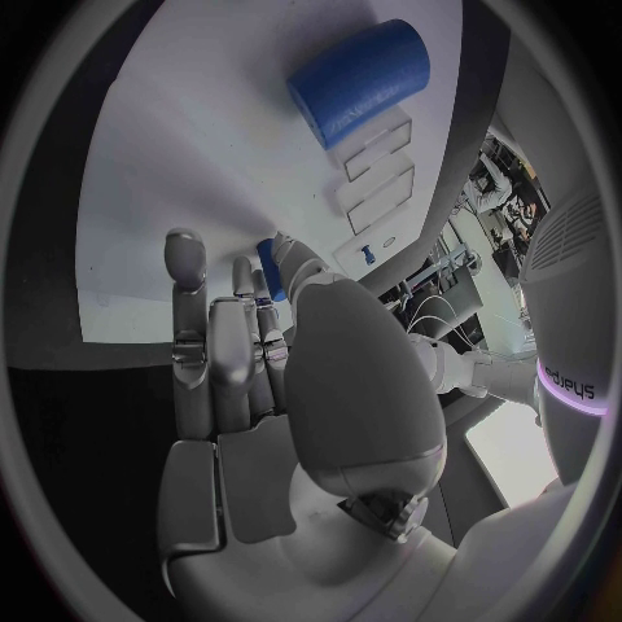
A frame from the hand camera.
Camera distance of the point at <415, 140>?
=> Approximately 106 mm
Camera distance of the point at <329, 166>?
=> Approximately 109 mm
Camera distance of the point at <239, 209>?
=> Approximately 95 mm
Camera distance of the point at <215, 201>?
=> Approximately 82 mm
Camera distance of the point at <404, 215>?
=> Approximately 199 mm
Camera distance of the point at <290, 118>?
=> Approximately 72 mm
